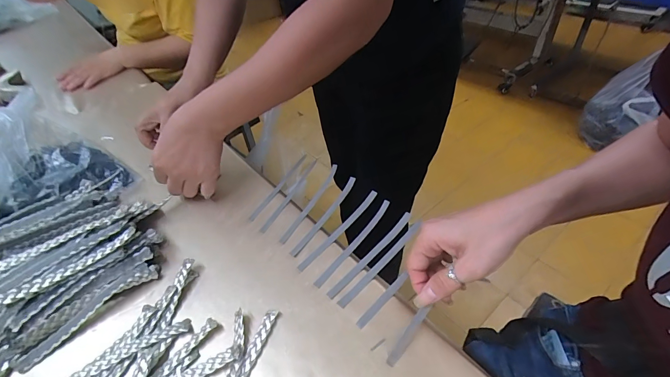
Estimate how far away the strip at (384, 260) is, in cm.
35.9
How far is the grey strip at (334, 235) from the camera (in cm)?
39.7
